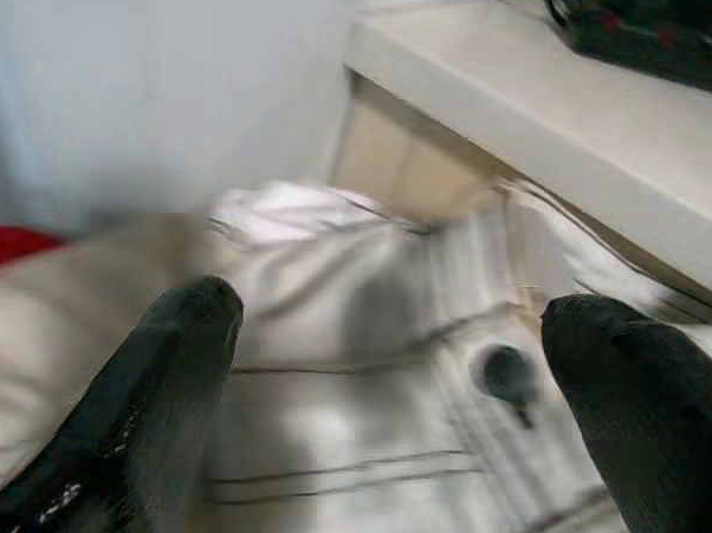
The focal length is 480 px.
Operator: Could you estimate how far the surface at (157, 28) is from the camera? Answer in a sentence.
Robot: Relative to the camera, the surface at (157, 28) sits at a depth of 21.4 cm.
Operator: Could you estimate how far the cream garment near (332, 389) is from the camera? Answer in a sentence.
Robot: Relative to the camera, the cream garment near (332, 389) sits at a depth of 16.0 cm.
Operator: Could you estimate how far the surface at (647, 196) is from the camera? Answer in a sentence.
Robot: Relative to the camera, the surface at (647, 196) sits at a depth of 25.5 cm.
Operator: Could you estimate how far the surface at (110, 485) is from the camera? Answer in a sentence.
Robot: Relative to the camera, the surface at (110, 485) sits at a depth of 5.6 cm.
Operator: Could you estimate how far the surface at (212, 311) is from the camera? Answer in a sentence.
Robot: Relative to the camera, the surface at (212, 311) sits at a depth of 8.9 cm.
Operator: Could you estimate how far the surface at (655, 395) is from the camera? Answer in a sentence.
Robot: Relative to the camera, the surface at (655, 395) sits at a depth of 6.9 cm.
